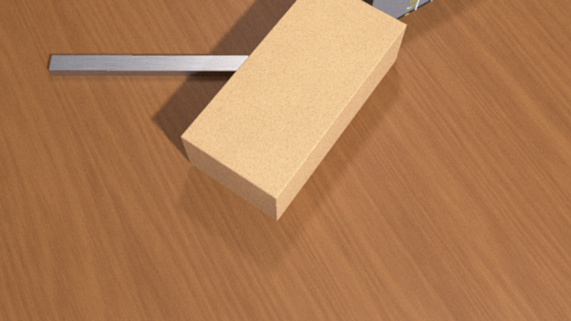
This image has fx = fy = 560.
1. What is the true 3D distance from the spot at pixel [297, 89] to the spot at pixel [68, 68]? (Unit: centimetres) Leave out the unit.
23.6
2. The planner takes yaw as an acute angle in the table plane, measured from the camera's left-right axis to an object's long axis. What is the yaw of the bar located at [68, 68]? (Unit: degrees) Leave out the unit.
0
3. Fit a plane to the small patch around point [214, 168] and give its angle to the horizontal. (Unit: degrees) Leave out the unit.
90
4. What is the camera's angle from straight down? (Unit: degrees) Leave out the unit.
25
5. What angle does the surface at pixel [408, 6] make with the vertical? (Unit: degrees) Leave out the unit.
0
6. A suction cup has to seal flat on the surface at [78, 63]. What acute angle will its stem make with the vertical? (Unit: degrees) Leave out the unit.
0
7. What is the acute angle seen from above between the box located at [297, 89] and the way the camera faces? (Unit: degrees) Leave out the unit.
35
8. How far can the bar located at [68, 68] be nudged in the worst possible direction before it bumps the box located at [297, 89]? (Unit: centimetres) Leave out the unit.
1.3
